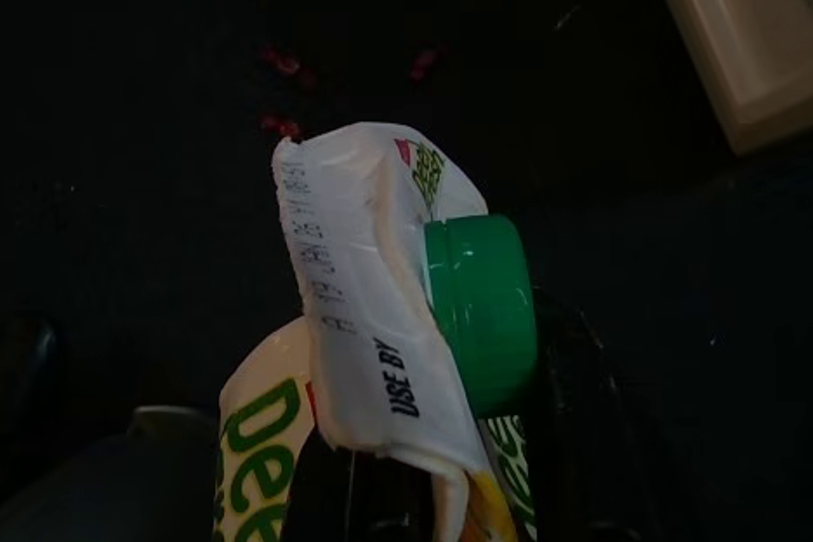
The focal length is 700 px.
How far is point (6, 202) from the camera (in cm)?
65.9
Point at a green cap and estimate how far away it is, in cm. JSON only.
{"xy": [476, 254], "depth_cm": 8.5}
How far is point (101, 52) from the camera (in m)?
0.675
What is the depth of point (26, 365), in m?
0.637
